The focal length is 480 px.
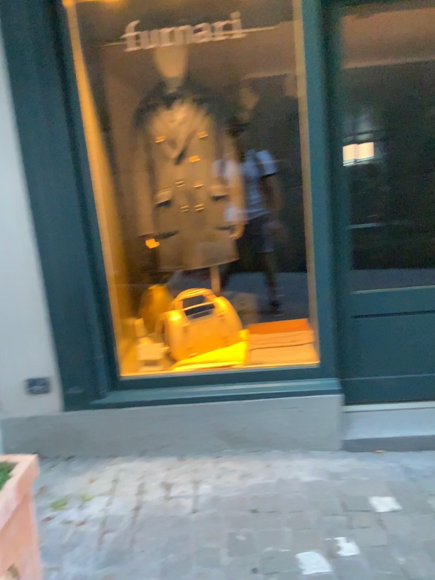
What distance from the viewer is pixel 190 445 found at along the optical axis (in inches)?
88.2

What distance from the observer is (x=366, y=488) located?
1905 millimetres

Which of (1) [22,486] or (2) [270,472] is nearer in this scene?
(1) [22,486]

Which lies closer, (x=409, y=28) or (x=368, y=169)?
(x=368, y=169)

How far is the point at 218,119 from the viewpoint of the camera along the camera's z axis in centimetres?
248

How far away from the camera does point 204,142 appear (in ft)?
8.31

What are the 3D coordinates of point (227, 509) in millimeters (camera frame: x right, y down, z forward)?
(37, 828, 1830)

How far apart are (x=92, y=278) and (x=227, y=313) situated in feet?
2.55

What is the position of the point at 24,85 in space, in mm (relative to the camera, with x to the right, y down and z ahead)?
(-788, -836, 1957)

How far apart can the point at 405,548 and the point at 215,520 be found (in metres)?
0.65

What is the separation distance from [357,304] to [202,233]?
875 millimetres

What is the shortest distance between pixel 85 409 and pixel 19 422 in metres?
0.30

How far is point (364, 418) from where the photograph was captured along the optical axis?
223cm

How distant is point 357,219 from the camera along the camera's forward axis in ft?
7.23

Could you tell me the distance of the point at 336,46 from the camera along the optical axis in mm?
1986

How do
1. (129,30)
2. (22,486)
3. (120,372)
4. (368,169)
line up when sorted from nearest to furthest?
(22,486) → (129,30) → (368,169) → (120,372)

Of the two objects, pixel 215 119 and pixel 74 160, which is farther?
pixel 215 119

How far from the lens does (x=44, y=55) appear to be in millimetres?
1968

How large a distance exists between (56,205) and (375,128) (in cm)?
143

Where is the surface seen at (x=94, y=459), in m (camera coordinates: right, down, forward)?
(-0.57, 0.79, 2.26)

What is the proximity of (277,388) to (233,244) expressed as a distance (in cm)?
79

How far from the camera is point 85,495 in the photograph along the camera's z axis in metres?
1.96

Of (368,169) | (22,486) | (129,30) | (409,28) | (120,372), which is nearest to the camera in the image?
(22,486)
